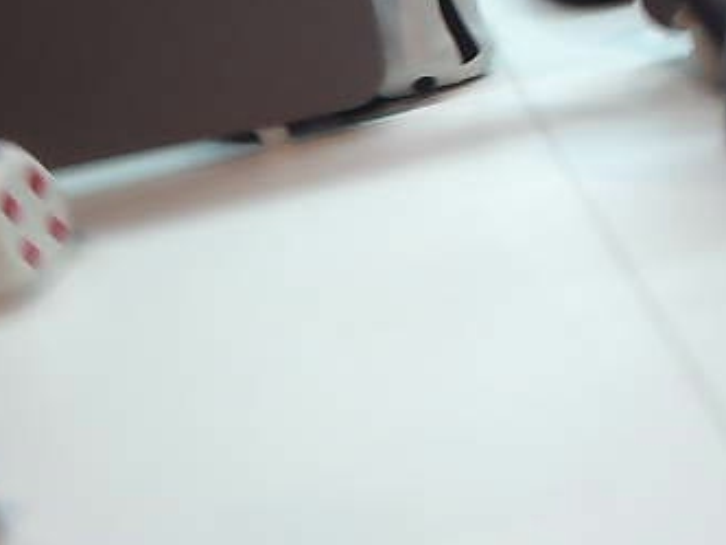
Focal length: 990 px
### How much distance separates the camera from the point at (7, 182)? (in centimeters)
It's roughly 62.5 centimeters from the lens.

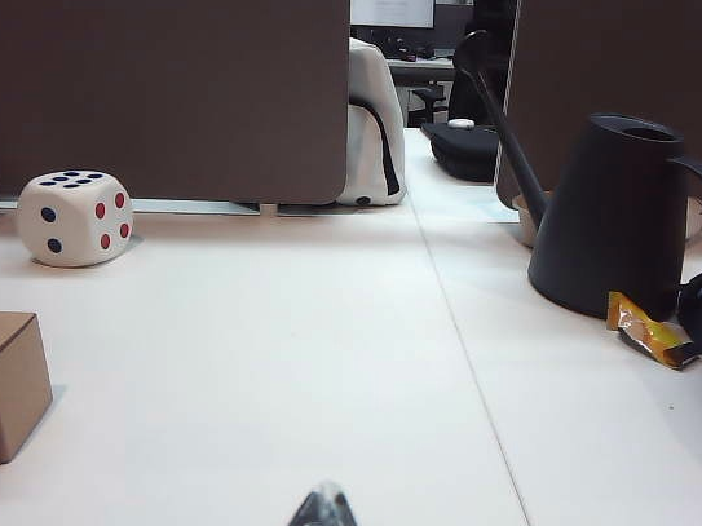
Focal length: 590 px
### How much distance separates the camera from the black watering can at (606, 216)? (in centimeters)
It's roughly 51.6 centimeters from the lens.

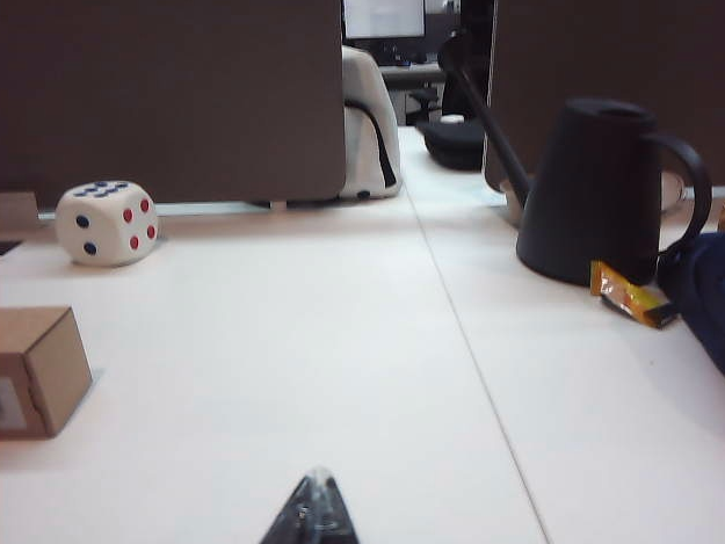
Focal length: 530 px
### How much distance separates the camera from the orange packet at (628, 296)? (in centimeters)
It's roughly 48.3 centimeters from the lens.

